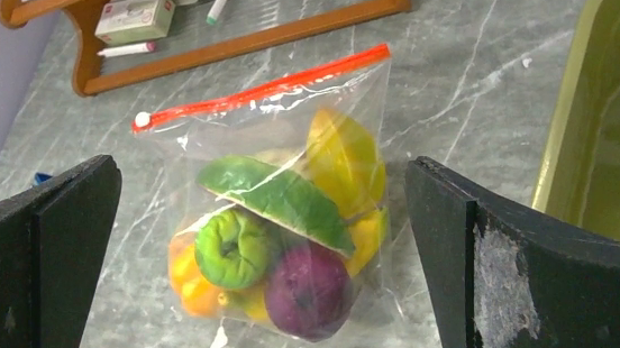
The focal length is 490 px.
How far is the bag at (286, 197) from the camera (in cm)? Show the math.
Real span: about 21.8 cm
Edges: (260, 87), (321, 339)
Apparent span = sqrt((321 - 260)^2 + (339 - 87)^2) = 259 px
Depth = focal length * real span / apparent span = 490 * 21.8 / 259 = 41.2 cm
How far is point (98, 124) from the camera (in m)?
0.712
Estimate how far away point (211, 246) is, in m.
0.390
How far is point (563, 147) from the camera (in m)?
0.275
